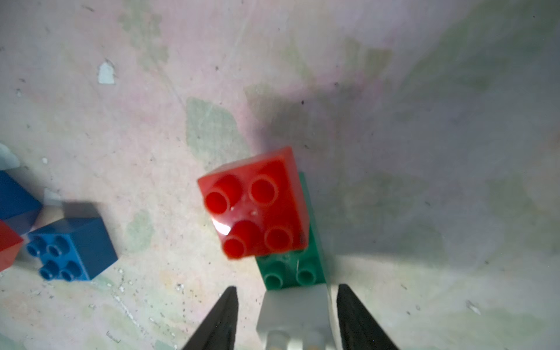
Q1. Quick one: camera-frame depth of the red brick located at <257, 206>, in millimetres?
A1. 75 mm

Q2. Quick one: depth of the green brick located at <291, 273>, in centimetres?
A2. 9.7 cm

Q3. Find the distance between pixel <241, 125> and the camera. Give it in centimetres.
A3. 9.8 cm

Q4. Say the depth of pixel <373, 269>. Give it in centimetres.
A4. 11.0 cm

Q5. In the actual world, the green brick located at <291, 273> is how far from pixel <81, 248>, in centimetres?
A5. 12.7 cm

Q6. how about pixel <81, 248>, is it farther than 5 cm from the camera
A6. yes

